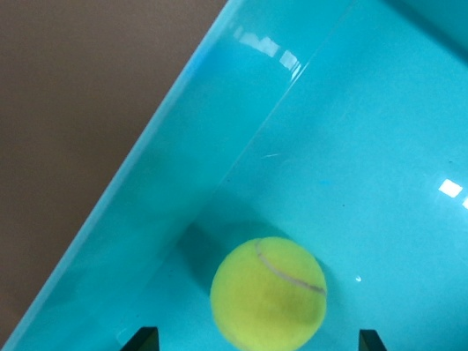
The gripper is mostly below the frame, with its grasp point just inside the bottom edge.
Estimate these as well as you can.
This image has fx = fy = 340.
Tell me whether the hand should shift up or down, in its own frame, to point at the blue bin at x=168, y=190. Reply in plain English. To aim directly at the blue bin at x=168, y=190, the end effector must shift, in its own frame, up.
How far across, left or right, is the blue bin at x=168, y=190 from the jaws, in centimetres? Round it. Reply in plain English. The left-right offset of the blue bin at x=168, y=190 with respect to the end effector is 5 centimetres left.
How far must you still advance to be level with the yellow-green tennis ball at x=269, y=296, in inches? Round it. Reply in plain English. Along where the gripper points, the separation between its tips and the yellow-green tennis ball at x=269, y=296 is 1 inch.
